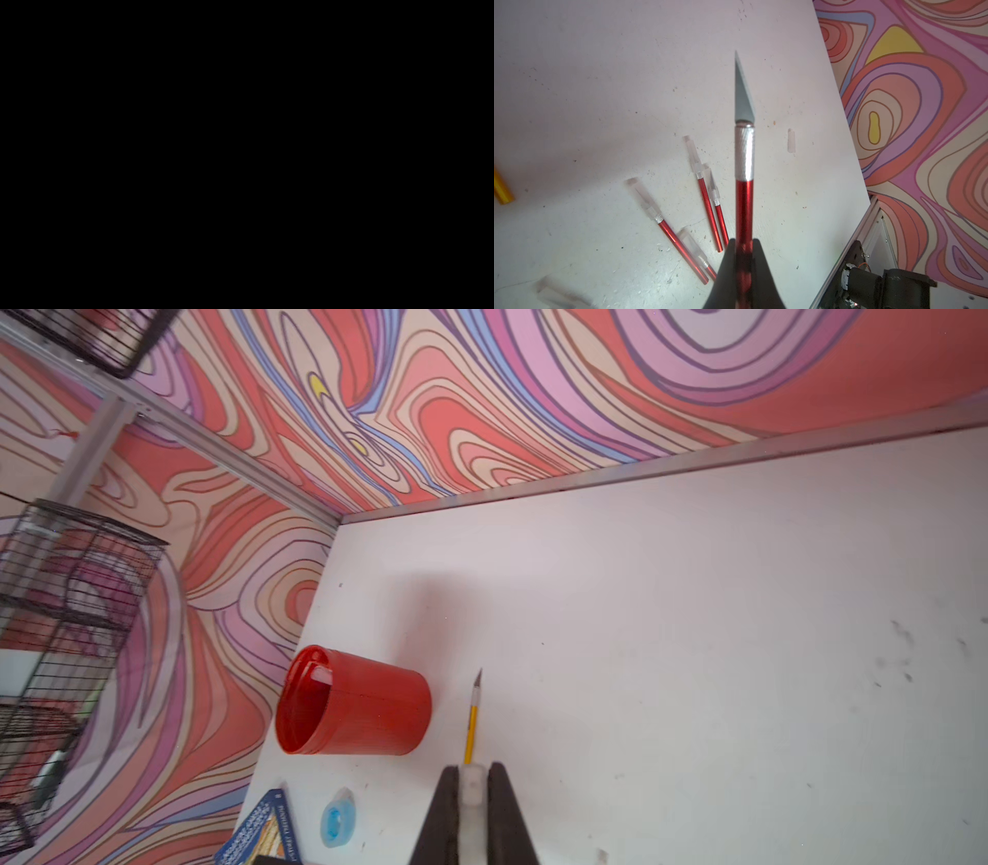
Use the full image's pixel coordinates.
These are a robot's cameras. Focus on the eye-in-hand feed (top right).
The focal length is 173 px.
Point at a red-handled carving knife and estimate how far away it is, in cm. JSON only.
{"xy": [744, 187], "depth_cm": 7.2}
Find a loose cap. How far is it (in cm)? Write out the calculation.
Position in the image: (791, 140)
Edges: (791, 129), (791, 152)
Size in the image = 152 − 129 = 23 px
Physical size ≈ 4.6 cm
Distance from the camera = focal length × physical size ÷ size in the image = 173 × 4.6 ÷ 23 = 34.6 cm
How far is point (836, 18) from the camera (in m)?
0.52
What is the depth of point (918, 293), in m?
0.28
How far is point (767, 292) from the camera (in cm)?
6.1
